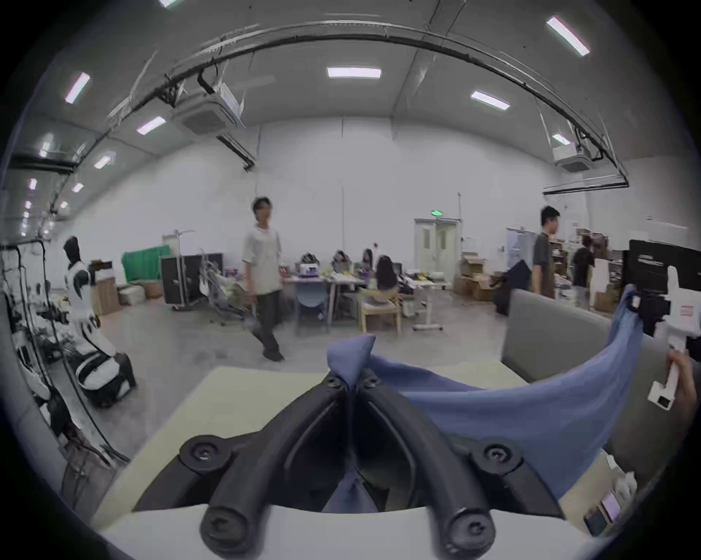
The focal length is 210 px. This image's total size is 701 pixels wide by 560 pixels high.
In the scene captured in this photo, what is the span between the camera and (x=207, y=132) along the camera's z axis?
231.0 centimetres

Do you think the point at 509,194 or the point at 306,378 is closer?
the point at 306,378

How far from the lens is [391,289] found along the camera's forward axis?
2.769 metres

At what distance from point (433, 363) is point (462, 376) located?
3.711ft

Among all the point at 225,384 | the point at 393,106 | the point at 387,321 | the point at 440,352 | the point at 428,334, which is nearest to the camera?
the point at 225,384

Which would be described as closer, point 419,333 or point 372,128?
point 419,333

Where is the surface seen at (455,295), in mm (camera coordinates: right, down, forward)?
(3051, 424, 5570)

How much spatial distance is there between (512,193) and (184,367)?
9.848 metres

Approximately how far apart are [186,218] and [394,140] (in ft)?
24.095

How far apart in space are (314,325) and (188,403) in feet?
8.964

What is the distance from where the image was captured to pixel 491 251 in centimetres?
607.2

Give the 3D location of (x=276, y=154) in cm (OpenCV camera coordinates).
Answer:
(-229.7, -388.2, 536.5)

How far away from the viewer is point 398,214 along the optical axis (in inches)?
228.80

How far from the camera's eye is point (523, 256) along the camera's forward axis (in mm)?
6359

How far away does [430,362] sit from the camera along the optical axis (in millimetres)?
2166

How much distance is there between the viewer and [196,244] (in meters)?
5.645

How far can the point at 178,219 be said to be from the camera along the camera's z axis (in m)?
5.463

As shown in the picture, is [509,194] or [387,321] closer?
[387,321]

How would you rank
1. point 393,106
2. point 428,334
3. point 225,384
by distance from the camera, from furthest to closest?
point 393,106, point 428,334, point 225,384

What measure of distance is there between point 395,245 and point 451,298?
219.8 centimetres

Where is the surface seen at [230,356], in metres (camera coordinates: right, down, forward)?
(-1.539, 0.960, 2.262)

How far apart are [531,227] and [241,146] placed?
1023.4 centimetres

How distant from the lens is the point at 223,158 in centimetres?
525.7
